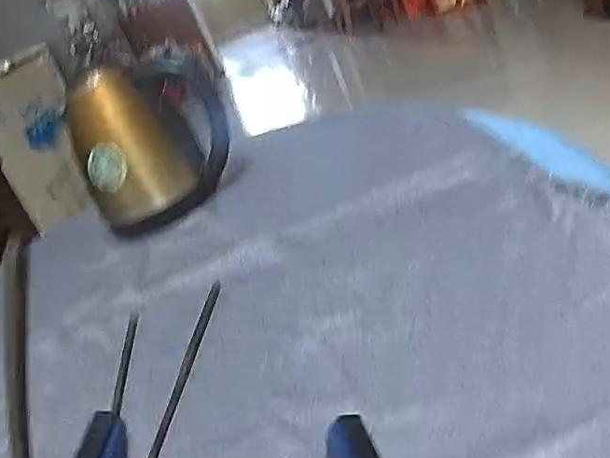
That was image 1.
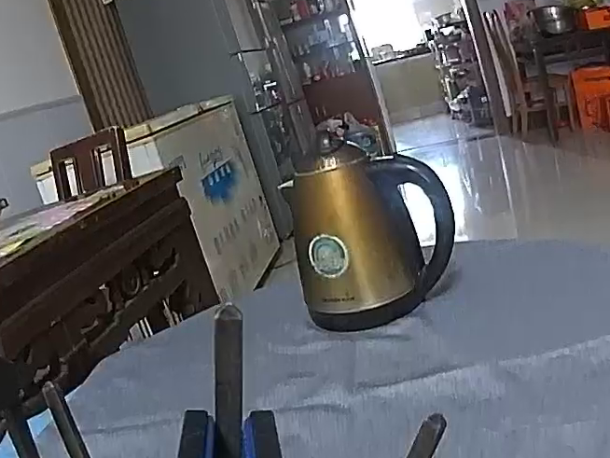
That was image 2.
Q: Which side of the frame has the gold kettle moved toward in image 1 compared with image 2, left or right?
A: left
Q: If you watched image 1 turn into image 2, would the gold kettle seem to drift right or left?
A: right
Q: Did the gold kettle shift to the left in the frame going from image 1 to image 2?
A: no
